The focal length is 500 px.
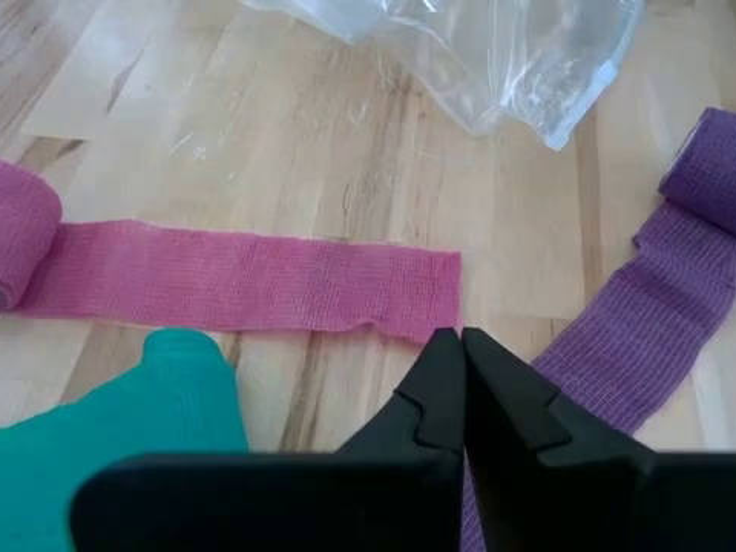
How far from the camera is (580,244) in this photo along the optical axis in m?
0.238

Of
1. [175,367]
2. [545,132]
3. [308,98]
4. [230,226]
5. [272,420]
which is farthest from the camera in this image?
[308,98]

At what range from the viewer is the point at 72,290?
0.244 metres

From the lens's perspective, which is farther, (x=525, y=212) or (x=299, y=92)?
(x=299, y=92)

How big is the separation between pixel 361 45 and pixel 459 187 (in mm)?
129

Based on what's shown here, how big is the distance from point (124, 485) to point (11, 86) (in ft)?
1.192

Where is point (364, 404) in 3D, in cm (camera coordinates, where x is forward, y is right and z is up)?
(20.8, -0.1, -5.3)

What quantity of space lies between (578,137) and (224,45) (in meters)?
0.226

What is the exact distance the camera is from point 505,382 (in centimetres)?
7.6

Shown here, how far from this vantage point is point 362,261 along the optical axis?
0.788 feet

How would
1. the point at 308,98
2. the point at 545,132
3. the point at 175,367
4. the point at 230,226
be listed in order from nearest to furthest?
1. the point at 175,367
2. the point at 545,132
3. the point at 230,226
4. the point at 308,98

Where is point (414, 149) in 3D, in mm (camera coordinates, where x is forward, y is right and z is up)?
(273, 26, 70)

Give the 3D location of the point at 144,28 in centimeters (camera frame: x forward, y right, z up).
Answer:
(33.5, -14.4, 16.1)

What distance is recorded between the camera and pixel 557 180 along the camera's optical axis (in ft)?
0.842

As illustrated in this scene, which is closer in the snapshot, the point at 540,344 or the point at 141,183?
the point at 540,344

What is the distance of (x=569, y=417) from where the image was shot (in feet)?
0.212

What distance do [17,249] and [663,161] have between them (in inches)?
12.51

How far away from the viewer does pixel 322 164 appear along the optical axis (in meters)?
0.272

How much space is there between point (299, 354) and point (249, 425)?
0.115 feet

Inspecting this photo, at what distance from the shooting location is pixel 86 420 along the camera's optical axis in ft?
0.597

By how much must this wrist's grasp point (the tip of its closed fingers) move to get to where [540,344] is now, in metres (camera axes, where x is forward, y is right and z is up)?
(0.108, 0.057, -0.012)

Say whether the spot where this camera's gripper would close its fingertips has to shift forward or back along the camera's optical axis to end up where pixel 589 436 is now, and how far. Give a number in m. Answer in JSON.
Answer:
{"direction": "back", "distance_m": 0.048}

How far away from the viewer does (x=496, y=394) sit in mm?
73

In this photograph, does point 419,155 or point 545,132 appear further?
point 419,155

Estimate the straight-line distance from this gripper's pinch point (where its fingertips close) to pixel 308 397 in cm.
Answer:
11.7

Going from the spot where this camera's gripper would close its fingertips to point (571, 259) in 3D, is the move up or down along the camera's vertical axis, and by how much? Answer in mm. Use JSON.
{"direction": "up", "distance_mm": 26}

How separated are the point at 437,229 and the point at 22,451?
0.634 ft
